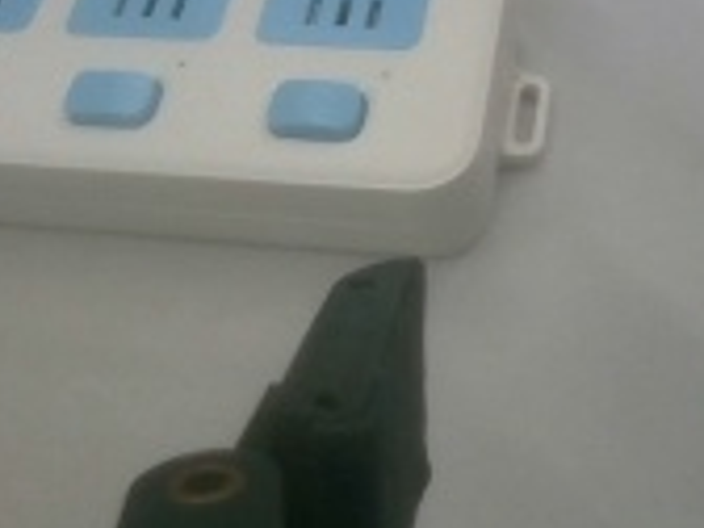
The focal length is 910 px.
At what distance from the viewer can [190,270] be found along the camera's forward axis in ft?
0.67

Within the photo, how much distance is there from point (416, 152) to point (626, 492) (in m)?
0.07

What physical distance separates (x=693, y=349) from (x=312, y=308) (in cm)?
7.8

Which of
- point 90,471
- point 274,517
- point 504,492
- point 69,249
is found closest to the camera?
point 274,517

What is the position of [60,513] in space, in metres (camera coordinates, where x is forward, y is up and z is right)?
(0.186, -0.048, -0.055)

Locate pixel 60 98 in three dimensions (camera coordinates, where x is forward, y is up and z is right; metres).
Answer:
(0.193, 0.033, -0.057)

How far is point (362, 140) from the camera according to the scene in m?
0.17

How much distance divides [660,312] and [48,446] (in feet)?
0.41

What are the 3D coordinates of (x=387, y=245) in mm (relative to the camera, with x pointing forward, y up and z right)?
(188, 4, 8)

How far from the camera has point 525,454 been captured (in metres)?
0.17

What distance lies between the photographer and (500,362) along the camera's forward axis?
0.588 ft

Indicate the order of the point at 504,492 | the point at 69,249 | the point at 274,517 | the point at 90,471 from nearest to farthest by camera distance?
the point at 274,517
the point at 504,492
the point at 90,471
the point at 69,249

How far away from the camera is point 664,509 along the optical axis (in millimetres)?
160

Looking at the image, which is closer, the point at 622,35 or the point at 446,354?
the point at 446,354

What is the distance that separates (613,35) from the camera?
207mm

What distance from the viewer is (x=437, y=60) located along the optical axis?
17.7 cm

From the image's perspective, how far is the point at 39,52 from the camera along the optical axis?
200mm

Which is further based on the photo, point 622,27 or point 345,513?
point 622,27

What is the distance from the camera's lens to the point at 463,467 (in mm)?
172

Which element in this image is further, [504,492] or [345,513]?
[504,492]

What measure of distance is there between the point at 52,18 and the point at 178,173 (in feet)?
0.17
